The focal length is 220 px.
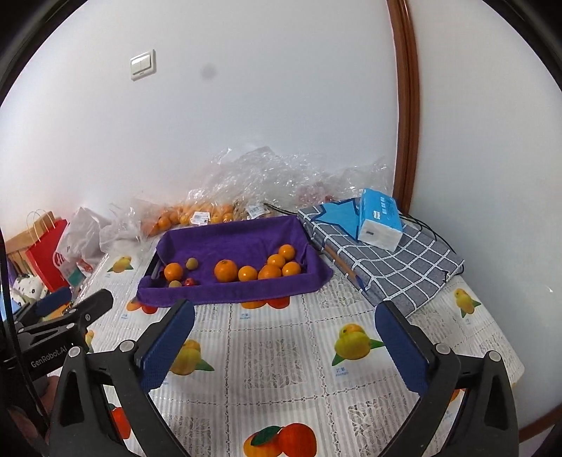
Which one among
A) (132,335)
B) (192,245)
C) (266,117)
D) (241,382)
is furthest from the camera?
(266,117)

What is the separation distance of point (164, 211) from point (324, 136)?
20.93 inches

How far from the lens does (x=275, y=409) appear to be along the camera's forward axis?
20.2 centimetres

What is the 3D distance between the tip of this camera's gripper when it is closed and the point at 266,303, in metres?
0.237

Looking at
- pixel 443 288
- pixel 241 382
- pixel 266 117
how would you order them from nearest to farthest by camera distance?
pixel 241 382 → pixel 443 288 → pixel 266 117

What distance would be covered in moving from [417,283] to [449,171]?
14.79 inches

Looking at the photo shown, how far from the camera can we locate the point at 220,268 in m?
0.375

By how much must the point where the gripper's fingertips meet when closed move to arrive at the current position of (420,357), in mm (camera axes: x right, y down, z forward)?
(50, 8, -69)

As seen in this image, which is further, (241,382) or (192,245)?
(192,245)

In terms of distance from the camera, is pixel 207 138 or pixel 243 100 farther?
pixel 207 138

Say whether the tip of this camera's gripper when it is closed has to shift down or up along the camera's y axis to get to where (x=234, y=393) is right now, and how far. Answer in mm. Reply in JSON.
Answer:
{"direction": "down", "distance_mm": 159}

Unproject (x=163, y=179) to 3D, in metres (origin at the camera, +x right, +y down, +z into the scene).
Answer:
(-0.388, -0.193, 0.597)

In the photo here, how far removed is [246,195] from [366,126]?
1.407ft

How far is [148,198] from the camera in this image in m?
0.620

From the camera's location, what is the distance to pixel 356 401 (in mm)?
200

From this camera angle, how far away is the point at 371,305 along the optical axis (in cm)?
32.6

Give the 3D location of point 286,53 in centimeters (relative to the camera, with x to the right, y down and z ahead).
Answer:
(0.3, -52.1, 44.4)

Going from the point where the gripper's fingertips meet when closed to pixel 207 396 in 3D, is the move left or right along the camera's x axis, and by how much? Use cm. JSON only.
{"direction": "left", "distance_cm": 10.2}

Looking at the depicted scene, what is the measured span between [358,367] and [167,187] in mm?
694

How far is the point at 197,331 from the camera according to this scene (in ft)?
0.993

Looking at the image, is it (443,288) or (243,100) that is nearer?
(443,288)

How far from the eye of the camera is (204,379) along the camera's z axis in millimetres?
234

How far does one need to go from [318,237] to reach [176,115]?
0.532 m

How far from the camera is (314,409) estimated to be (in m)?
0.199

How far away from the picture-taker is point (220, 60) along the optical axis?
0.435 meters

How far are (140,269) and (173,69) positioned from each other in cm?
56.6

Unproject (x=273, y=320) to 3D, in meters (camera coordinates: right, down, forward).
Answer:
(-0.018, 0.127, 0.322)
